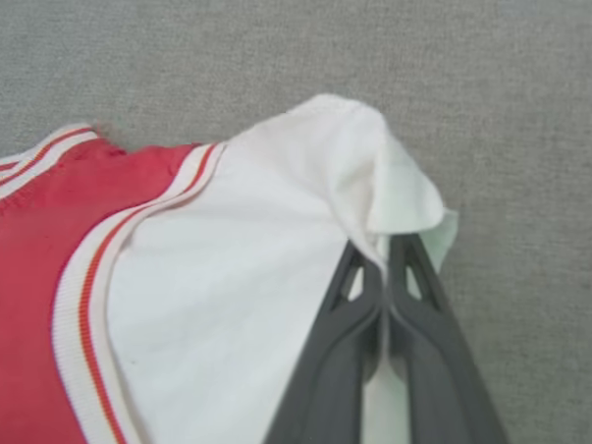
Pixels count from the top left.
The surface at (x=465, y=291) and the surface at (x=144, y=188): distance in centimetres? -> 13 cm.
Is the surface at (x=144, y=188) farther from the camera than the surface at (x=465, y=291), or is it the other way around? -> The surface at (x=144, y=188).
What's the range from the camera to the surface at (x=105, y=219) in centimetres? -> 20 cm.
hey which is further back, the surface at (x=502, y=217) or the surface at (x=42, y=173) -> The surface at (x=42, y=173).
For this image, is the camera closer to the surface at (x=589, y=429) or not, when compared with the surface at (x=220, y=38)? -> Yes.
